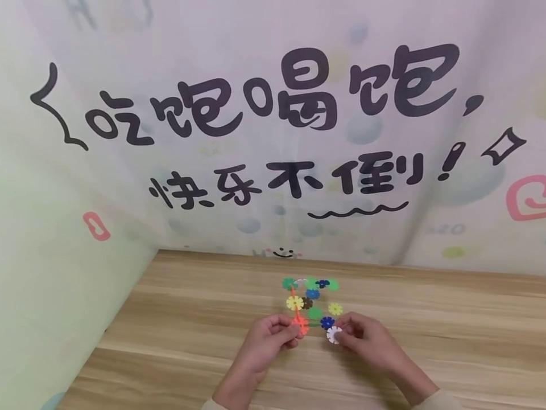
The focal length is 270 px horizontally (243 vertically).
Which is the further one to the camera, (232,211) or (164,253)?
(164,253)

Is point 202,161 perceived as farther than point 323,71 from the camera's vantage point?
Yes

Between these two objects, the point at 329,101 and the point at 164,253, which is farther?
the point at 164,253

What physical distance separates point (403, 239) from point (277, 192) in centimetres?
32.6

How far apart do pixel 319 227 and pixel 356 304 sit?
0.211 meters

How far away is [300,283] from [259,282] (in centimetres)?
16.6

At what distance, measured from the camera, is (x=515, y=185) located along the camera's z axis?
1.732ft

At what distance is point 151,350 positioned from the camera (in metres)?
0.567

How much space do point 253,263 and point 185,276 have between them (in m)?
0.187

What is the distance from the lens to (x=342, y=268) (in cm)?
71.4

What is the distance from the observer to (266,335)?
0.456m

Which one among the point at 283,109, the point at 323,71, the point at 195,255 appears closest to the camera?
the point at 323,71

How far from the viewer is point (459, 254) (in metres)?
0.662

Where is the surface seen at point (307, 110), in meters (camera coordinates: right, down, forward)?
(0.056, -0.169, 0.445)

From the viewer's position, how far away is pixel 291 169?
531mm

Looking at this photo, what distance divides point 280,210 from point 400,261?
1.164 feet

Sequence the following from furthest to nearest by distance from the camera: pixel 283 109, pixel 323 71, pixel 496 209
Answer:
1. pixel 496 209
2. pixel 283 109
3. pixel 323 71

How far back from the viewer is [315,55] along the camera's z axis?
0.388 meters

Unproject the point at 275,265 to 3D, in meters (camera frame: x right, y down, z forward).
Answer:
(0.007, 0.183, 0.742)

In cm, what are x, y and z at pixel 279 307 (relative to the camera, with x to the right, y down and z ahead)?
(1.3, 26.3, 63.4)

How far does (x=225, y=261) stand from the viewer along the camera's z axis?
0.766 meters

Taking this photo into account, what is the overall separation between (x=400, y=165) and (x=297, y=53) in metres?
0.272

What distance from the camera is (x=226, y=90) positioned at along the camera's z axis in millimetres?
438
